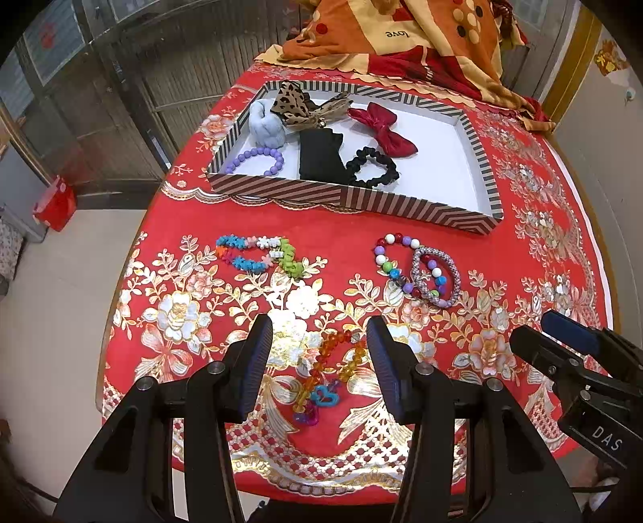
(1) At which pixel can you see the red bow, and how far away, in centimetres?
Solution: x=382, y=128, 27.9 cm
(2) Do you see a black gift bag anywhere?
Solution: Nope
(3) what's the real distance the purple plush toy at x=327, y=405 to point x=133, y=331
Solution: No purple plush toy in this image
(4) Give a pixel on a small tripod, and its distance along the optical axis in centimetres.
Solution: Can't see any small tripod
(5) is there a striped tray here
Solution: Yep
